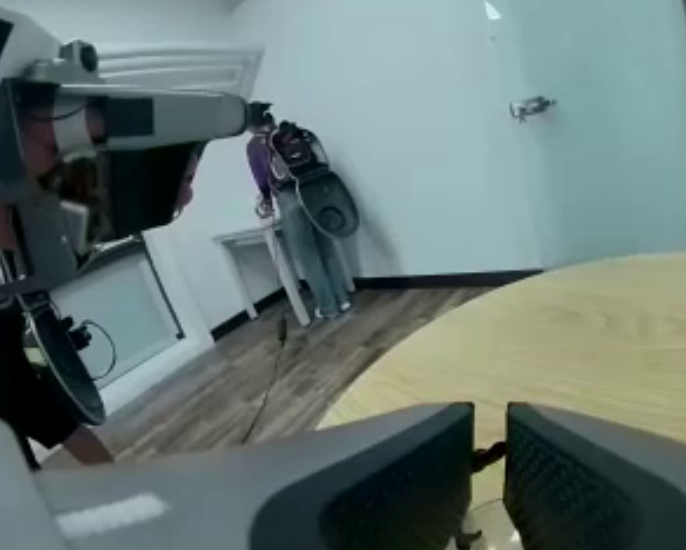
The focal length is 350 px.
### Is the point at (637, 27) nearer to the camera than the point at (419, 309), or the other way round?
the point at (637, 27)

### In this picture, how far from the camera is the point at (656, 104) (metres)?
approximately 0.976m

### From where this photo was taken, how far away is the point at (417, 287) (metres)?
approximately 2.424m

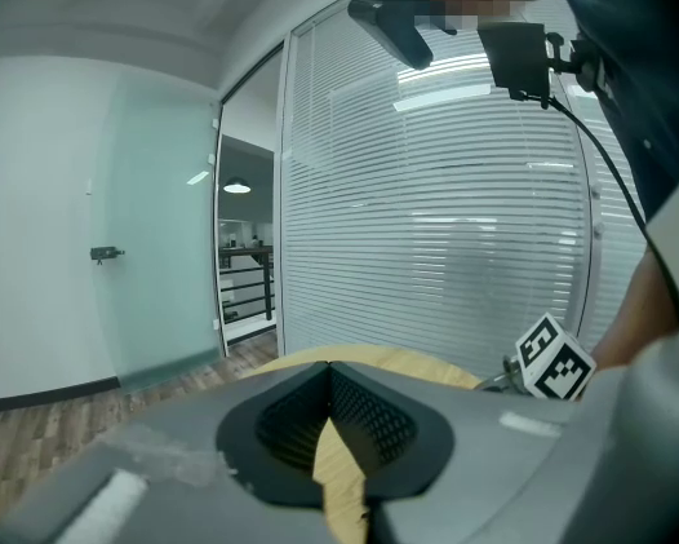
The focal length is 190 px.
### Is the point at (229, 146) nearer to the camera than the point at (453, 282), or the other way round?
the point at (453, 282)

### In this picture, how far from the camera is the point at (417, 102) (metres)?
approximately 0.479m

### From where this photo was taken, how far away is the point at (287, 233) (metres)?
approximately 0.828m

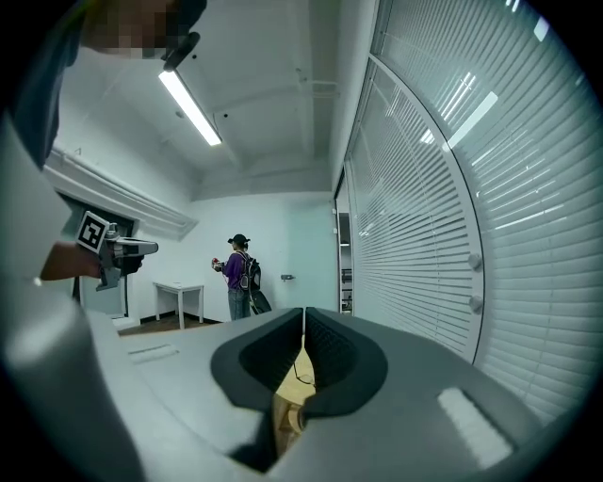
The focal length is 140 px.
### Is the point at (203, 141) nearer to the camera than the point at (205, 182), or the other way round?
the point at (203, 141)

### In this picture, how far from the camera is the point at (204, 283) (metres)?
approximately 2.296m

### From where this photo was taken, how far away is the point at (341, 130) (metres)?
approximately 1.377m

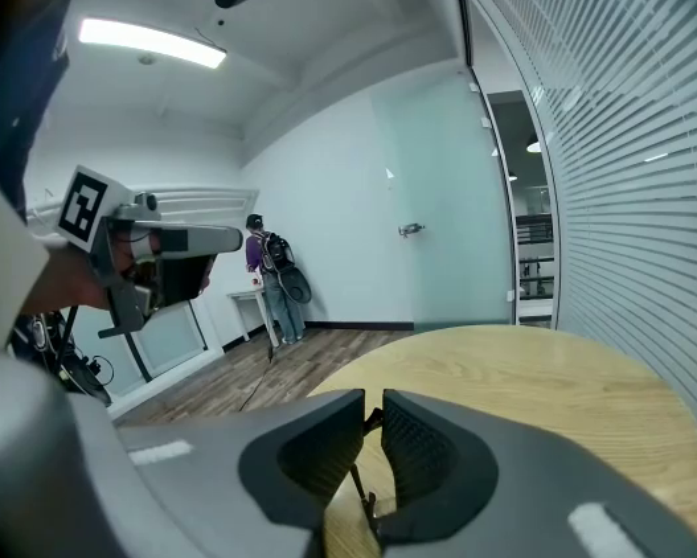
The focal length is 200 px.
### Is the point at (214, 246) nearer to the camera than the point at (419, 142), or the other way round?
the point at (214, 246)

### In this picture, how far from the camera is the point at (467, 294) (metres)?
approximately 1.494m

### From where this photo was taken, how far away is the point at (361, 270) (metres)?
approximately 2.015m

